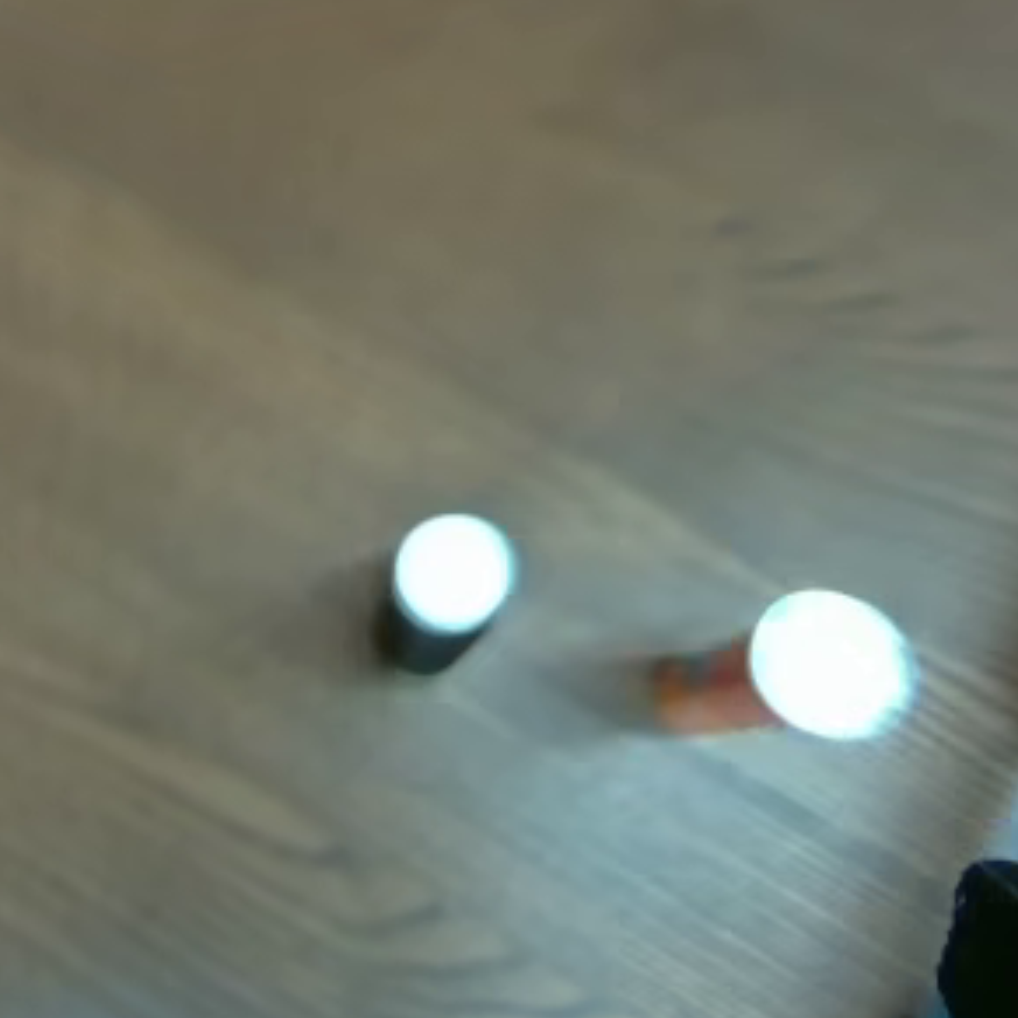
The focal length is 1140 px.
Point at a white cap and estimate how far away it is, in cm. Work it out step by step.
Pixel: (834, 669)
Edge pixels: (832, 592), (832, 736)
Apparent size = 736 - 592 = 144 px
Actual size ~ 3.4 cm
Depth = focal length * actual size / apparent size = 1140 * 3.4 / 144 = 26.9 cm
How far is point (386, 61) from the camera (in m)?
0.46
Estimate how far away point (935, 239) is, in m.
0.45
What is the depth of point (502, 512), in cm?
42.1
